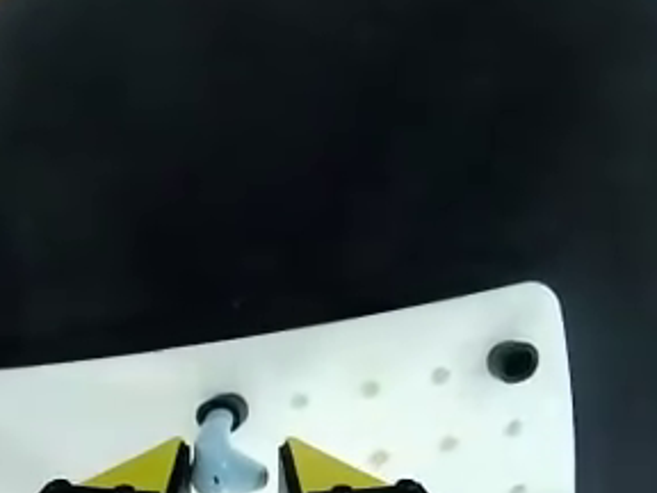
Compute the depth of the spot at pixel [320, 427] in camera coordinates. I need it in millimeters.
128 millimeters.
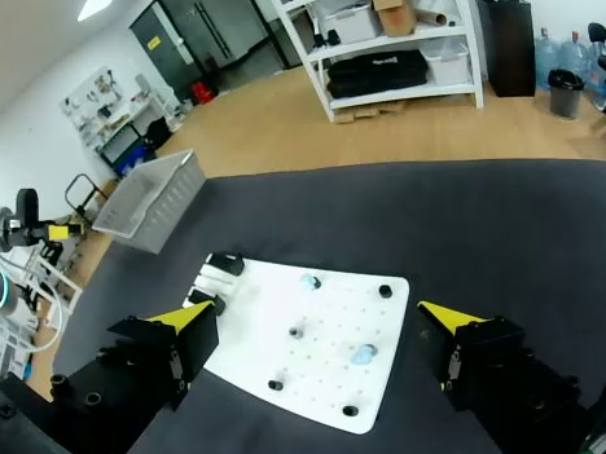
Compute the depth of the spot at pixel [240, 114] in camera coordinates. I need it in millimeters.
3011 millimeters.
